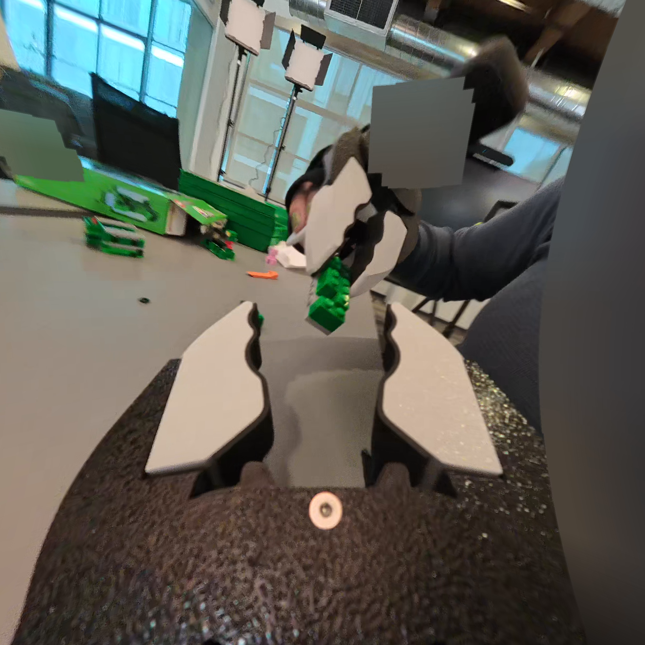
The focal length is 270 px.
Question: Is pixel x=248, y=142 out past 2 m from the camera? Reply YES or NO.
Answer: YES

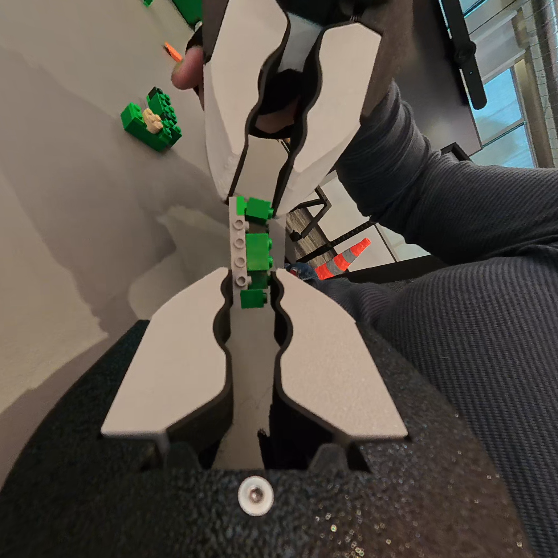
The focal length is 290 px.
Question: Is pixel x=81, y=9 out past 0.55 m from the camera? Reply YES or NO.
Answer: NO

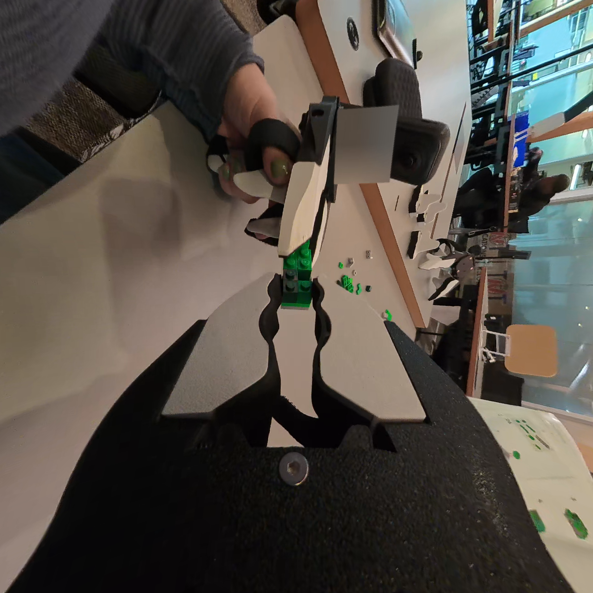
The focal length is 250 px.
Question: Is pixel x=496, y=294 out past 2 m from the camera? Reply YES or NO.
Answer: YES

